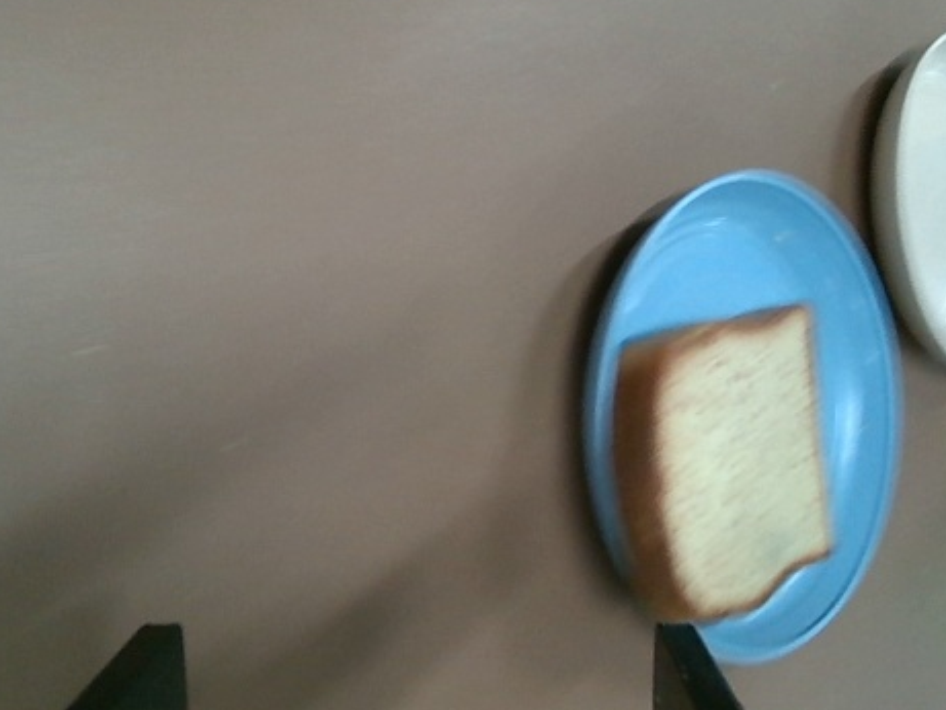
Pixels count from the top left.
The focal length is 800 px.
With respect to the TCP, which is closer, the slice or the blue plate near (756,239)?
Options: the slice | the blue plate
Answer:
the slice
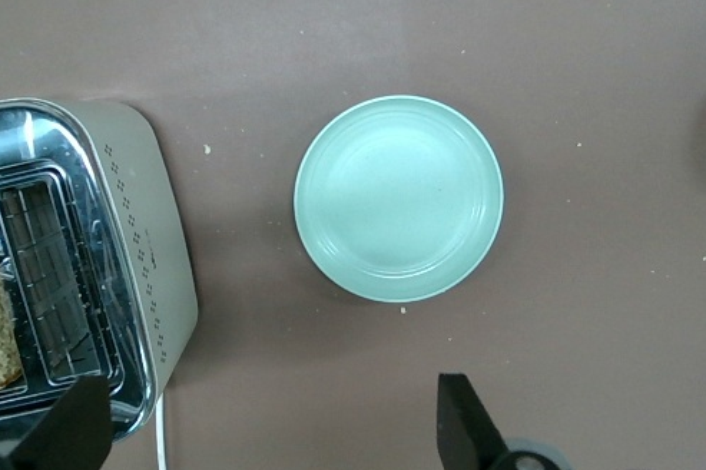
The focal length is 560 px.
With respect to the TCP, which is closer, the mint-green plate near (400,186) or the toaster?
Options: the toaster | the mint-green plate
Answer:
the toaster
